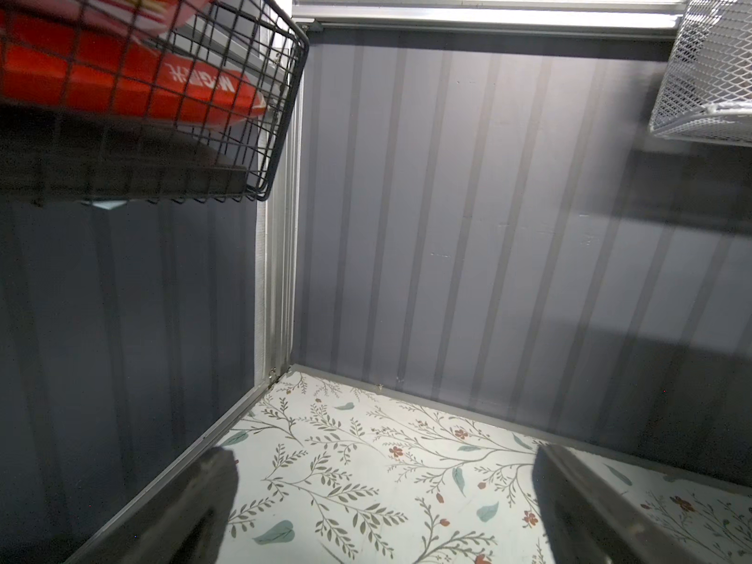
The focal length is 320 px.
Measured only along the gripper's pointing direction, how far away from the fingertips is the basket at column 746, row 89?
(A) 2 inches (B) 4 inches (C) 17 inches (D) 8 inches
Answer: D
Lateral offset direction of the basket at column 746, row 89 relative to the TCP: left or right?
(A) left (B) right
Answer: B
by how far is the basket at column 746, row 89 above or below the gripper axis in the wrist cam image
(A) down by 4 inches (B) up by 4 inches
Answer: B
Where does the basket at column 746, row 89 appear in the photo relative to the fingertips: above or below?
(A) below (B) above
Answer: B
